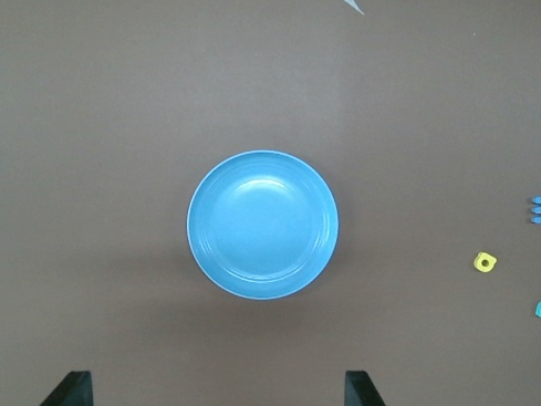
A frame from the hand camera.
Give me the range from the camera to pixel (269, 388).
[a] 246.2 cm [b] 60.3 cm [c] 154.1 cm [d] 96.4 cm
b
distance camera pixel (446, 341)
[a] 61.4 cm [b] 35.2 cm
a
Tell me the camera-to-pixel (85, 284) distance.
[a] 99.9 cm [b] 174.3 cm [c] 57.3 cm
c
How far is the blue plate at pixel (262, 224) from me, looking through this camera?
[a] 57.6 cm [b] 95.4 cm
a
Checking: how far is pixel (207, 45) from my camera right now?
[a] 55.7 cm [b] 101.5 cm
a
